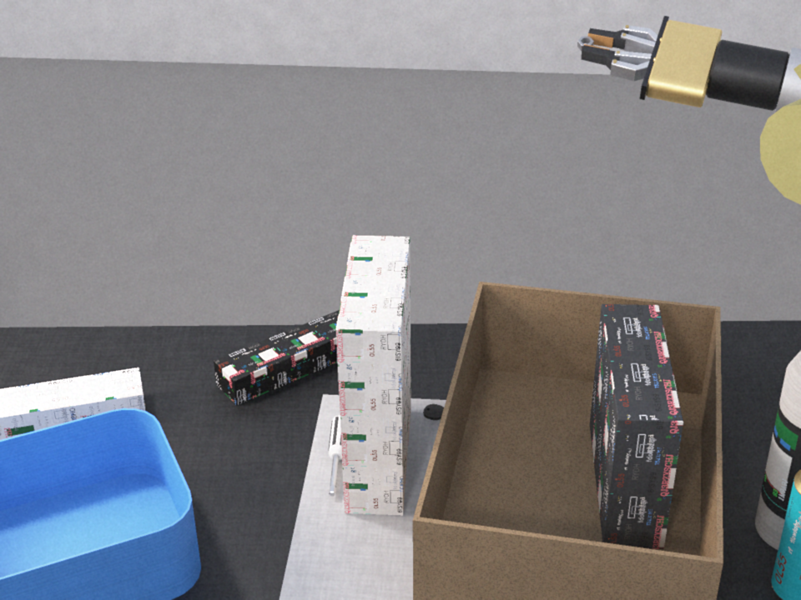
<question>What's the distance to the box at [634, 426] from the camera position in m? No need to be exact. Number only.</question>
<answer>1.1</answer>
<question>Is the key at [433, 412] less than 1.8m from the camera? (Y/N)</question>
<answer>Y</answer>
<question>Which is closer to where the photo was taken from, the point at [356, 471] or the point at [590, 197]?</question>
<answer>point at [356, 471]</answer>
<question>Next, the distance between the key at [433, 412] and the box at [634, 426]. (in m) No need to be exact. Number only.</question>
<answer>0.3</answer>
<question>Tell me whether the point at [374, 454] is closer to the camera than the point at [794, 12]. (Y/N)</question>
<answer>Y</answer>
<question>Using depth, how far is the point at [586, 507] from the point at [374, 454] in m? No need to be exact. Number only.</question>
<answer>0.2</answer>
<question>How far from the camera would you say the point at [223, 211] is in m? No need to be exact. Number only.</question>
<answer>3.6</answer>
<question>Please determine how far apart the point at [794, 12] and the point at [590, 197] are. (in m) No need to be exact. Number only.</question>
<answer>1.1</answer>
